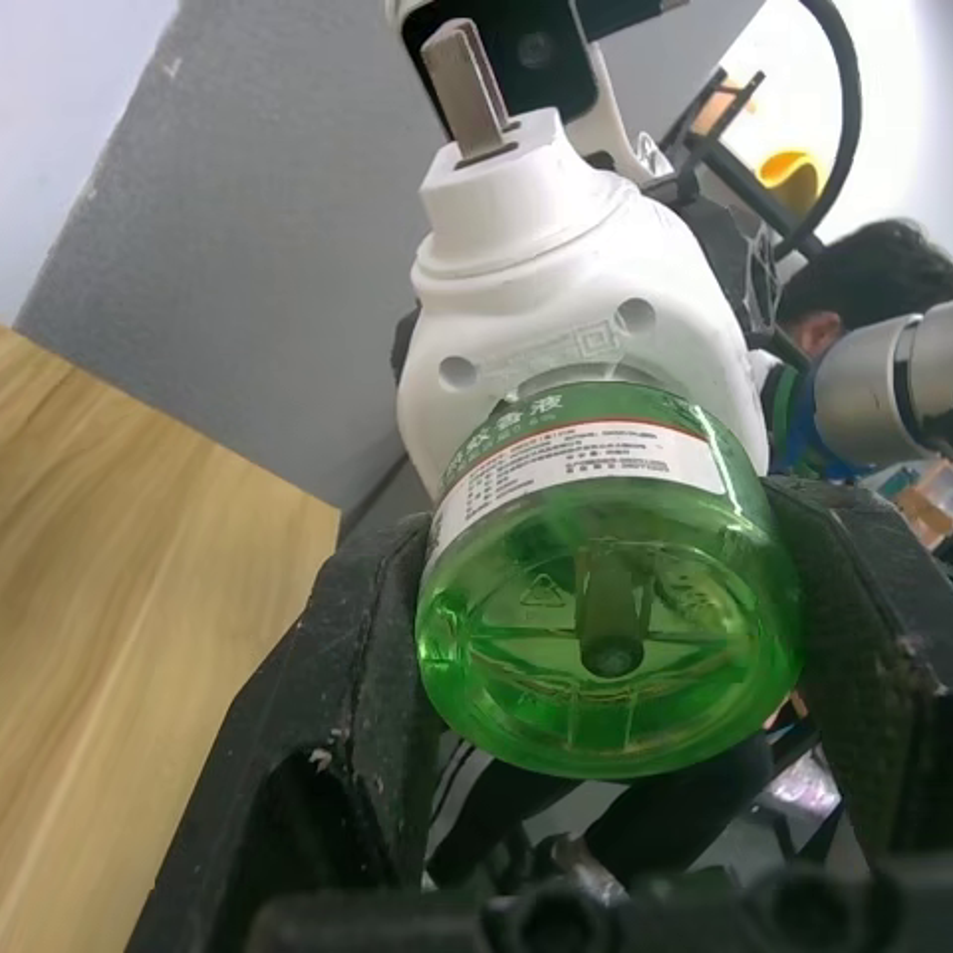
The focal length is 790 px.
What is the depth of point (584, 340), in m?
0.110
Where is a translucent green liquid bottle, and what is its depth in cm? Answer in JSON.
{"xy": [608, 604], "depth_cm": 8.6}
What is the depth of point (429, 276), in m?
0.113
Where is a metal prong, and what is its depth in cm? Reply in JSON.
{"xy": [471, 124], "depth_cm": 11.4}
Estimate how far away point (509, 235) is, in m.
0.107
